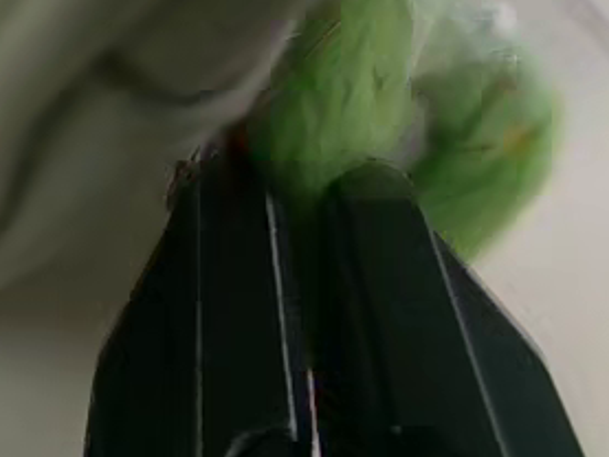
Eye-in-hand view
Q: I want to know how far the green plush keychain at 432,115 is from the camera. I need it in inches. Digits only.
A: 3.9
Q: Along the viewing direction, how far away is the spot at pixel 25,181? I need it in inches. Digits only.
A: 3.2
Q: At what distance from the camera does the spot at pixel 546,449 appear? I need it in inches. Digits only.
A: 2.6
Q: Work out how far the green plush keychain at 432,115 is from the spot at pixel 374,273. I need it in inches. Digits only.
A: 1.3
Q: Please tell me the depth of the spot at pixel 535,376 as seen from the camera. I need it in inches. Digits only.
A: 2.7
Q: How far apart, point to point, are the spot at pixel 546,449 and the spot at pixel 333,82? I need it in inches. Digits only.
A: 1.4
